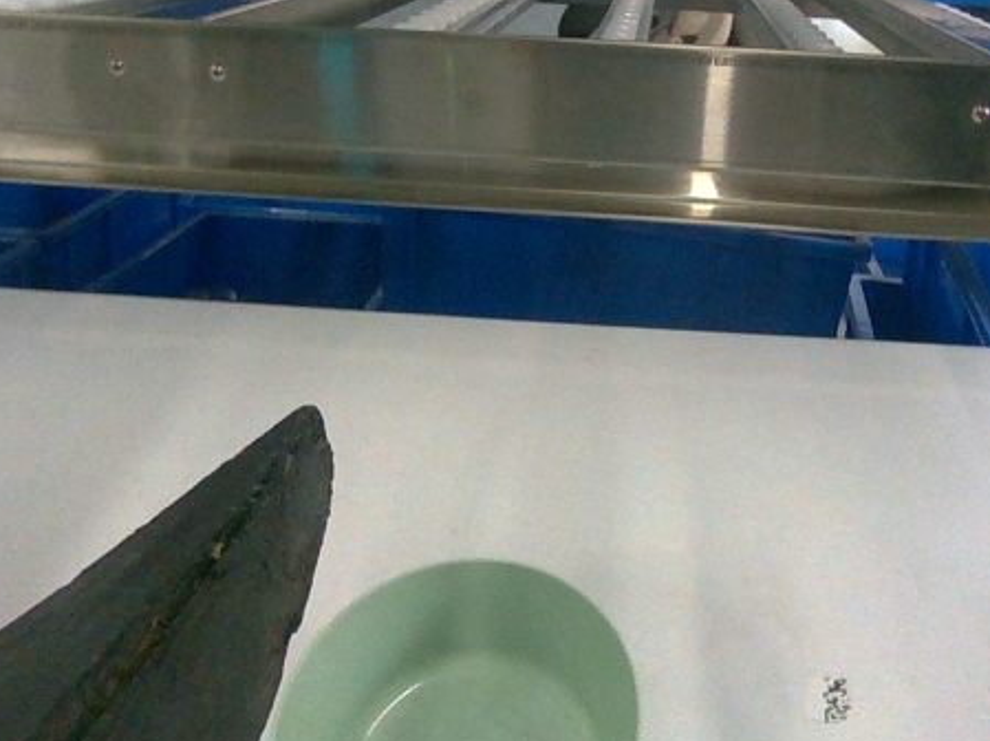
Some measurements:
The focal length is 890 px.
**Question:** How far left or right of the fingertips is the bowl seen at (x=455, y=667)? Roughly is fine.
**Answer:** left: 8 cm

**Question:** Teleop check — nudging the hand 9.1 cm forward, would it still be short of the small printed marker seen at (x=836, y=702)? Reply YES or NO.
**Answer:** YES

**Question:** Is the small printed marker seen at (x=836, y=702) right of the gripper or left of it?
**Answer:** right

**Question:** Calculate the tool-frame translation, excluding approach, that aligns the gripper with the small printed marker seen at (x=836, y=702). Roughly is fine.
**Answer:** right: 7 cm, down: 26 cm

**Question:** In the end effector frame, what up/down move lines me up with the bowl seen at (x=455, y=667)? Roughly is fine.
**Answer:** down: 25 cm

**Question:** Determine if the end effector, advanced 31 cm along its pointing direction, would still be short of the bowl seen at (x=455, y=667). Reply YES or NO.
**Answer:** NO

